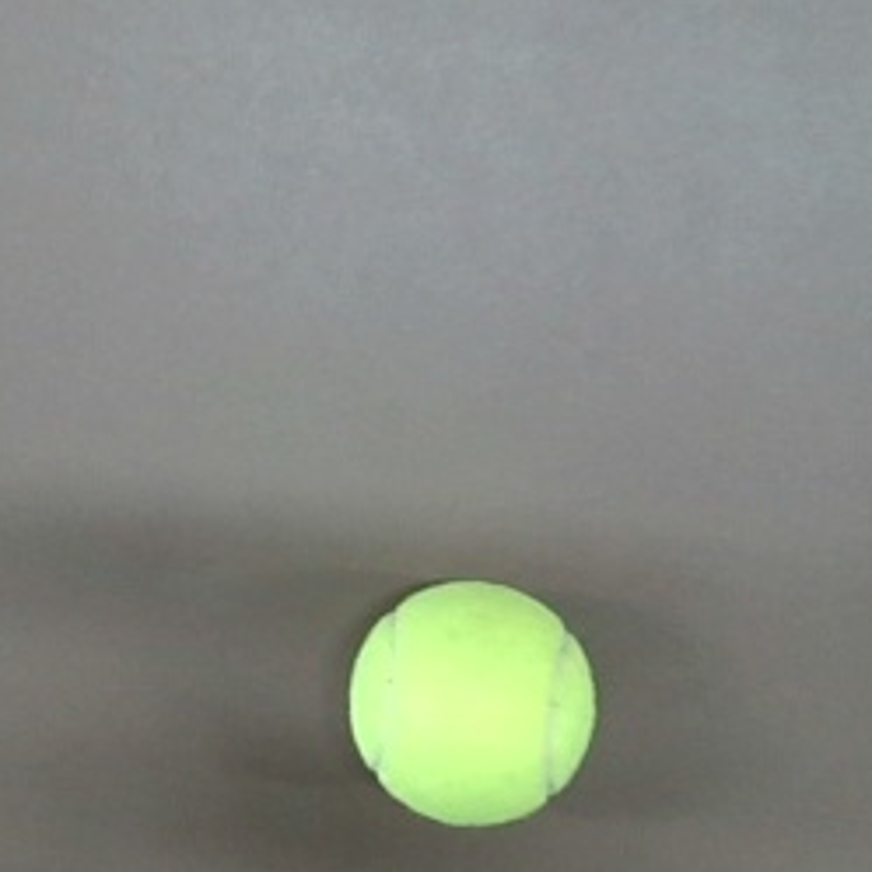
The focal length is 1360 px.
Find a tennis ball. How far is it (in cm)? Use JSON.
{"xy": [467, 695], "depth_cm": 35.2}
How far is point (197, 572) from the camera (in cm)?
40.4
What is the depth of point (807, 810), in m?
0.40
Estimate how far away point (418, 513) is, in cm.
39.9
